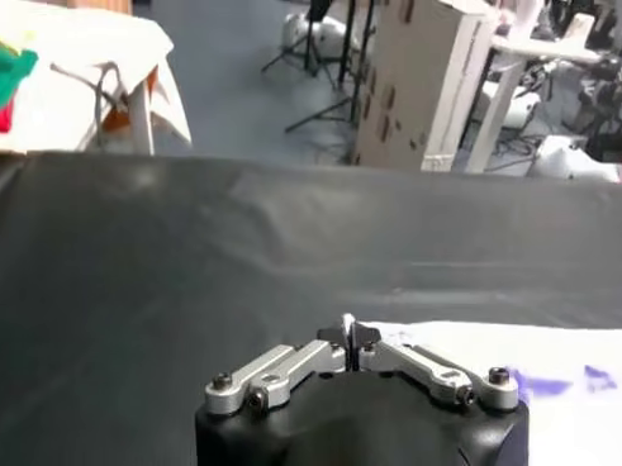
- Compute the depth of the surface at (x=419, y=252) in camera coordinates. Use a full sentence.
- Looking through the camera, the surface at (x=419, y=252) is about 39.6 centimetres away.
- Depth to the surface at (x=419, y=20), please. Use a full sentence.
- Along the camera's viewing axis, the surface at (x=419, y=20) is 129.7 centimetres out.
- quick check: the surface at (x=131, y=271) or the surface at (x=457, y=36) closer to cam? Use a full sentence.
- Of the surface at (x=131, y=271) and the surface at (x=457, y=36), nearest the camera position is the surface at (x=131, y=271).
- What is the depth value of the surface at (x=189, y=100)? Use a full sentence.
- From where the picture was taken, the surface at (x=189, y=100) is about 257.3 centimetres away.
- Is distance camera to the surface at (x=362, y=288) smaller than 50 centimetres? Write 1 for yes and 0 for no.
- 1
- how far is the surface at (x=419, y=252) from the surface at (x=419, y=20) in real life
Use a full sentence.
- The estimated distance from the surface at (x=419, y=252) to the surface at (x=419, y=20) is 115.8 centimetres.
